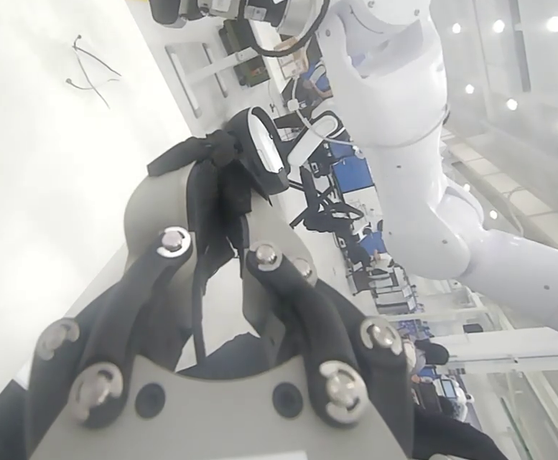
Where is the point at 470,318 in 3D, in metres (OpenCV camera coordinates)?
(2.932, 1.290, 6.016)

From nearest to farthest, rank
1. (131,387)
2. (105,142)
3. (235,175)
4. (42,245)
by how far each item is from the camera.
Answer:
(131,387)
(235,175)
(42,245)
(105,142)

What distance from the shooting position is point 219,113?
2361 mm

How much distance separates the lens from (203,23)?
2.429m

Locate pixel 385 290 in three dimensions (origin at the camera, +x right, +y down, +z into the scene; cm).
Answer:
(158.4, 85.5, 565.1)

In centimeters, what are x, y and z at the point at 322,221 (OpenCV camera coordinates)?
(39.5, -12.2, 329.8)

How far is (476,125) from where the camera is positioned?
6.223 m

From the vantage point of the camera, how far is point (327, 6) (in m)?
0.263

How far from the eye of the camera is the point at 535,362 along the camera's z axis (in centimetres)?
561.0

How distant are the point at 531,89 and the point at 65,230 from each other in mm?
6587

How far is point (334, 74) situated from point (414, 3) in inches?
3.51

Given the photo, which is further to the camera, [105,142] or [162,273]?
[105,142]

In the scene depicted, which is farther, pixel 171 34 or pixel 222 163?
pixel 171 34

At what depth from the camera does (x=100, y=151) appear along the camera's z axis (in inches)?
13.31

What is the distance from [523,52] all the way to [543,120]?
41.23 inches

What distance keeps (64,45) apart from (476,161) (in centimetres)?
697.7

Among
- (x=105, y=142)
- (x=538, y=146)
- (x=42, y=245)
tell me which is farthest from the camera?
(x=538, y=146)

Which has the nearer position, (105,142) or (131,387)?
(131,387)

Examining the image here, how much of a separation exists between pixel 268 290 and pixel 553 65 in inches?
250.84

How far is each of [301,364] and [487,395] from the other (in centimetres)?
729.7

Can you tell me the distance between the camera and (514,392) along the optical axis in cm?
607.2

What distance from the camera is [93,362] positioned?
0.210ft

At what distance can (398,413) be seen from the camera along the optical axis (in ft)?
0.246
